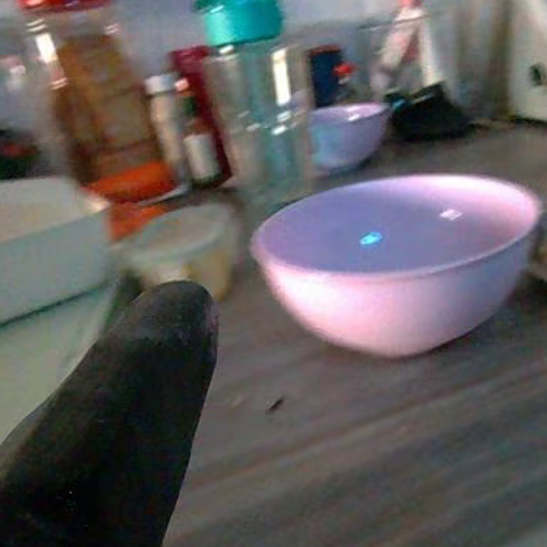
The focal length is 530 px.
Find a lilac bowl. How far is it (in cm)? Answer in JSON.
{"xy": [393, 257], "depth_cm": 31.9}
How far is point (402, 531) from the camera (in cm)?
18.4
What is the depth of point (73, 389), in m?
0.066
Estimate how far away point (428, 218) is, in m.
0.325
